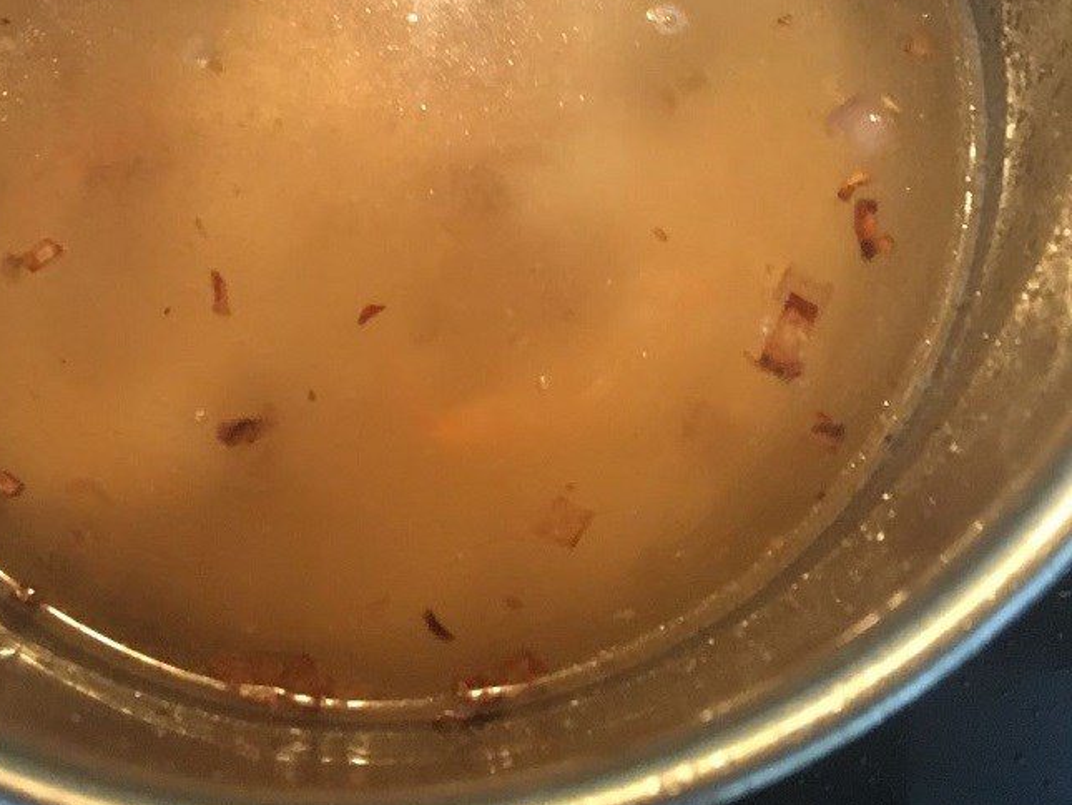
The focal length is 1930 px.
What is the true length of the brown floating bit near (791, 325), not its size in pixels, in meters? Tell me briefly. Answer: Roughly 0.015 metres.
